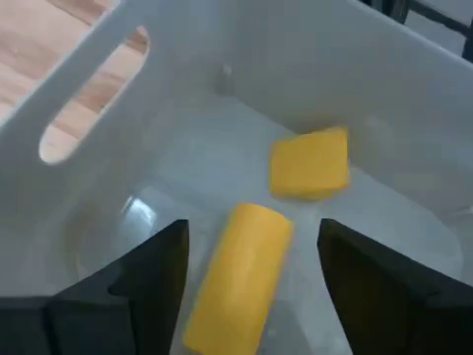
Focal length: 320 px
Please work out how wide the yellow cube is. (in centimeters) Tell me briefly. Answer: 3.9 cm or so.
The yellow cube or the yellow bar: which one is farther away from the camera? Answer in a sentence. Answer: The yellow cube, it's more distant.
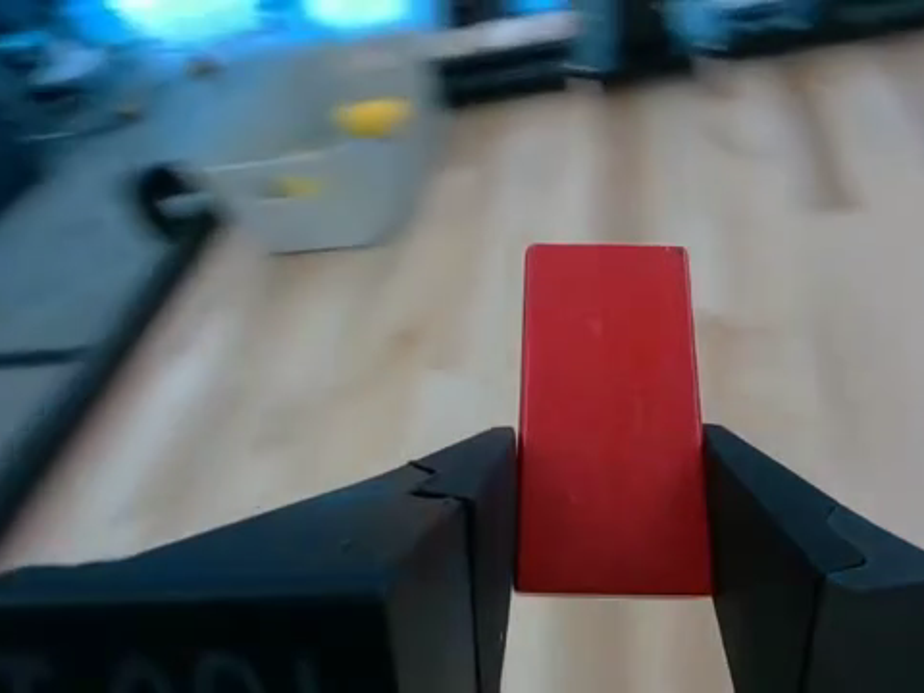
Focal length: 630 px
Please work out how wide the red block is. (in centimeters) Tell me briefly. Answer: 2.9 cm or so.
